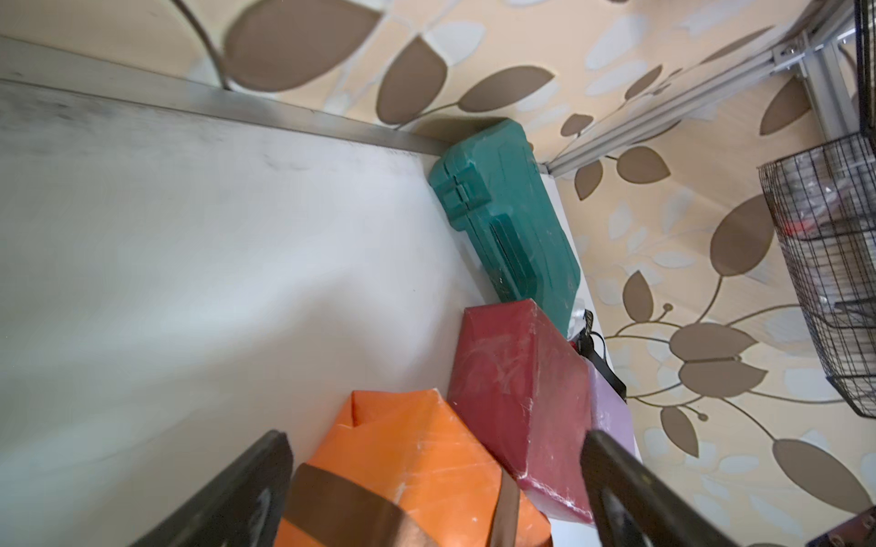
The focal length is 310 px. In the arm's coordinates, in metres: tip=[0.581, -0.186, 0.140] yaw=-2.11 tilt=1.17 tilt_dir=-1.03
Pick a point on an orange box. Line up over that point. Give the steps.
Orange box: pixel (399, 479)
Going straight down, the gripper lands at: (278, 445)
Gap right in the image ~ 0.020 m
Gap up in the image ~ -0.012 m
Image right, in the arm's axes = (cos(yaw), sin(yaw)) = (cos(-2.11), sin(-2.11)) = (-0.513, -0.858)
Image up, in the arm's axes = (-sin(yaw), cos(yaw)) = (0.858, -0.513)
Move = gap right * image right + gap up * image up = 0.020 * (-0.513, -0.858) + (-0.012) * (0.858, -0.513) = (-0.021, -0.011) m
New position = tip + move = (0.581, -0.186) + (-0.021, -0.011) = (0.560, -0.197) m
Distance to move = sqrt((-0.021)**2 + (-0.011)**2) = 0.024 m
Lined up to begin with (within 0.02 m)? 0.024 >= 0.02, so no
